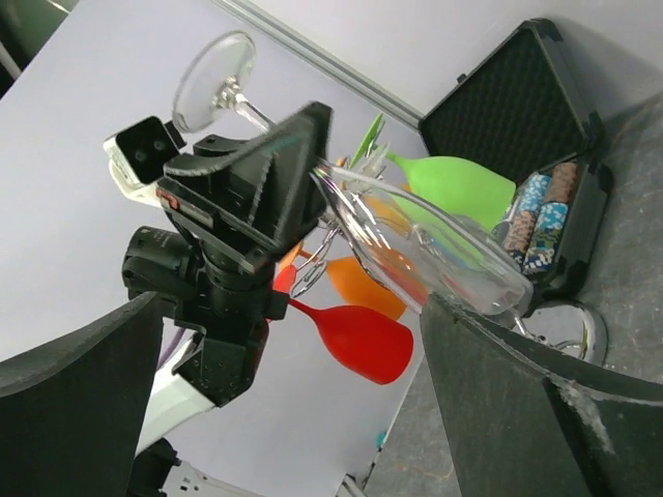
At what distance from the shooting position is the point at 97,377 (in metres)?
0.095

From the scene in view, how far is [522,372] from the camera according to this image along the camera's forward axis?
3.40 inches

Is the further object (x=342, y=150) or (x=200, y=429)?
(x=342, y=150)

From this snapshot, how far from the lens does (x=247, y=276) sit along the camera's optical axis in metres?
0.333

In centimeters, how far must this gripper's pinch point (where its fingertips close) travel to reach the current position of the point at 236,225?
14.3

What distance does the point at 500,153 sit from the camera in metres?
0.809

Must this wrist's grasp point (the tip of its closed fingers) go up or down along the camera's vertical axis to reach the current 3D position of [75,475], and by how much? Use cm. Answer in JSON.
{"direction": "down", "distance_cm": 2.9}

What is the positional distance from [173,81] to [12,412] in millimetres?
922

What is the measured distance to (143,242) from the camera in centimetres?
34.9

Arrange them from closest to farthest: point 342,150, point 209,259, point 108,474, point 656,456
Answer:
1. point 656,456
2. point 108,474
3. point 209,259
4. point 342,150

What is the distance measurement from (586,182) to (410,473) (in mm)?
495

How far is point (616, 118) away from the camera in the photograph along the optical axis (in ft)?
2.374

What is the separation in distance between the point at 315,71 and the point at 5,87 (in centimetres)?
232.1

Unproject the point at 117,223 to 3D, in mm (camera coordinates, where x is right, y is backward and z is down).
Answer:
(-401, -807, -47)

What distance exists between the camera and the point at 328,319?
522 millimetres

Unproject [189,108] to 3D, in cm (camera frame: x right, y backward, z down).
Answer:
(-8.5, -26.1, -8.4)

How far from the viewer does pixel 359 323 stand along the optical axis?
523mm

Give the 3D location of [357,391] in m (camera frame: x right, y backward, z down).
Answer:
(0.051, -0.900, 0.287)

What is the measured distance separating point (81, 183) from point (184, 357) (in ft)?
1.858

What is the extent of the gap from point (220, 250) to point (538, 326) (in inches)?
18.44

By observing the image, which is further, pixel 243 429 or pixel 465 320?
pixel 243 429

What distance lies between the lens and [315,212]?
11.26 inches

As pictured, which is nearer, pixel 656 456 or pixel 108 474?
pixel 656 456

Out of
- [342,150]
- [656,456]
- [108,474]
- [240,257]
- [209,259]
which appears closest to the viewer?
[656,456]

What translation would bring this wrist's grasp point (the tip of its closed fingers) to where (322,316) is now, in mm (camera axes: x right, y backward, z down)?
(2, -374, 62)

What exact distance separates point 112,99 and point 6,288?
0.398 metres

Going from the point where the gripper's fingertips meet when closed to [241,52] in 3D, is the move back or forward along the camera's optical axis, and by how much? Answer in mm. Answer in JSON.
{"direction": "forward", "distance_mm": 108}
